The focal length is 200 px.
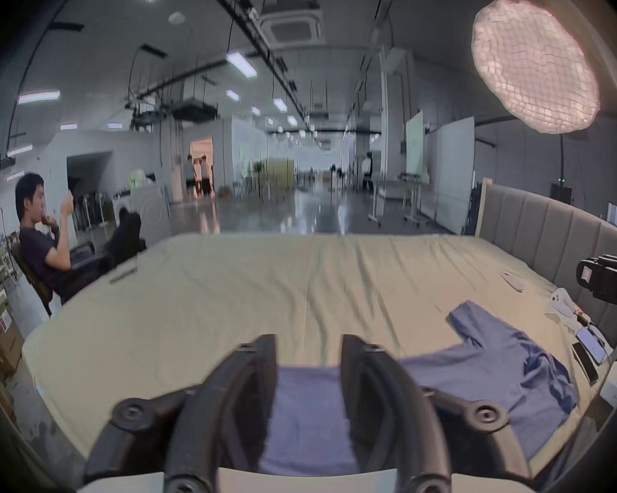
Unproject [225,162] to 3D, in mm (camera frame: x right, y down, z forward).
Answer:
(-2850, -2885, 6190)

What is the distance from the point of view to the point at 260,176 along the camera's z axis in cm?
591.6

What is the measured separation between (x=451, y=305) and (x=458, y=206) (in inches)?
110.41

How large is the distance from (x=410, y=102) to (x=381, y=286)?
253.62 inches

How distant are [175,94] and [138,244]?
23.842ft

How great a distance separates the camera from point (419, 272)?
0.64 metres

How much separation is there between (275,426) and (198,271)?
597 millimetres

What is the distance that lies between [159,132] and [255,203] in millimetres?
4794

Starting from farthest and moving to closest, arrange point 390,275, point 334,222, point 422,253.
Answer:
point 334,222 → point 422,253 → point 390,275

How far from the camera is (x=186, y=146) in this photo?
6030 millimetres

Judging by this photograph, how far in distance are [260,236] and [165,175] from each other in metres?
7.15

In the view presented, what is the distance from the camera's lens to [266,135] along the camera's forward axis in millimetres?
6671

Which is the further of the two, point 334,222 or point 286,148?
point 286,148

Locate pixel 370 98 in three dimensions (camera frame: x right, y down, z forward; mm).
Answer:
(2090, -5061, 5465)

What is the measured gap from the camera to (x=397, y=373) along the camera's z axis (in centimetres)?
6.4

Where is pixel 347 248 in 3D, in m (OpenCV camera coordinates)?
(0.167, 0.007, 0.862)

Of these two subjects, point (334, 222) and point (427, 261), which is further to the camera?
point (334, 222)

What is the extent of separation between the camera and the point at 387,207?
178.86 inches

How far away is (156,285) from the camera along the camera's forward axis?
1.824 feet

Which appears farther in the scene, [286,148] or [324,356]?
[286,148]

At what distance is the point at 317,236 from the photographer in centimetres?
102.3

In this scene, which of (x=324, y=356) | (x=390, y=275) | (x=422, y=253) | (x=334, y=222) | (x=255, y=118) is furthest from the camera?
(x=255, y=118)

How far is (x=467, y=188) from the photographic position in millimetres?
2166
